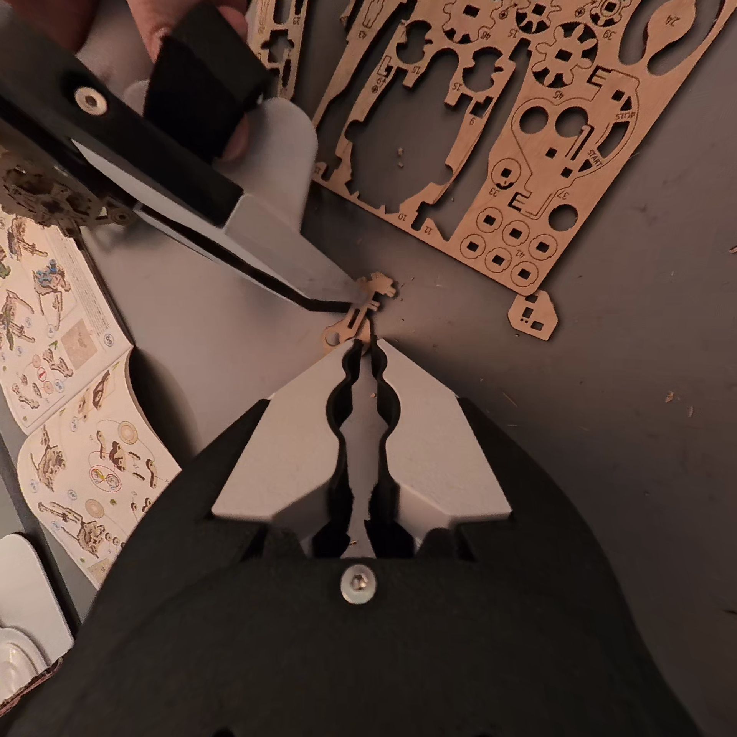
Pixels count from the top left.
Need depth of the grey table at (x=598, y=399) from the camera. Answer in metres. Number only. 0.128
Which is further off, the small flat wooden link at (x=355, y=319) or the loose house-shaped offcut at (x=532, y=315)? small flat wooden link
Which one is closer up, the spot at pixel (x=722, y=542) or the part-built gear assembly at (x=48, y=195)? spot at pixel (x=722, y=542)
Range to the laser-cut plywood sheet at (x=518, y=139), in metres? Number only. 0.124
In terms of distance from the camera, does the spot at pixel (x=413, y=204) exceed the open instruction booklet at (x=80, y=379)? Nope
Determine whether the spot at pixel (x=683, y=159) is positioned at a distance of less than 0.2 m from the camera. Yep
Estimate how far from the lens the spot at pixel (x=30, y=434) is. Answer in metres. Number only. 0.240
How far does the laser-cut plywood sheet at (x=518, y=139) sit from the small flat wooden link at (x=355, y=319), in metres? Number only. 0.100
